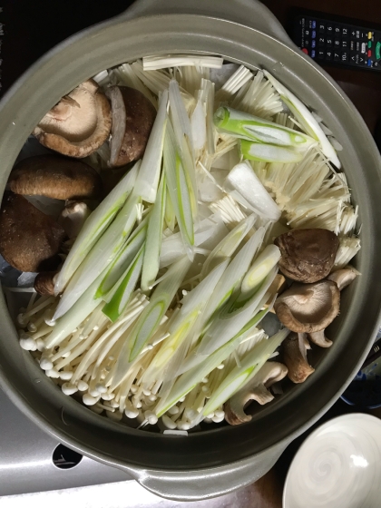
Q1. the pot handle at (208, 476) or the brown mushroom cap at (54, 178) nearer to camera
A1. the brown mushroom cap

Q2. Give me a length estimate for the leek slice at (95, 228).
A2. 10.0 cm

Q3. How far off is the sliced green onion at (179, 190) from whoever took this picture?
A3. 38.3 cm

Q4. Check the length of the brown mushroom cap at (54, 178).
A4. 5.5 cm

